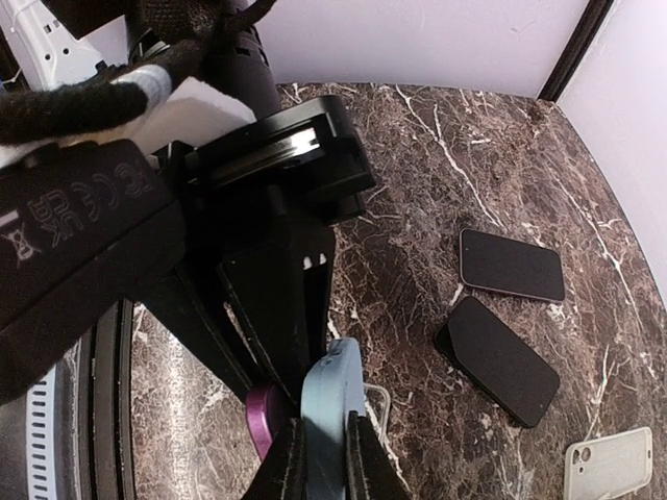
how far away is point <610, 304> from the camera in this shot
Tell me briefly.
36.1 cm.
Please identify which of point <519, 241> and point <572, 363> is nearest the camera. Tell me briefly.
Point <572, 363>, it seems.
Guess how far point <176, 358> is from the lens. Tell me briefly.
I'd say 30.1 cm.
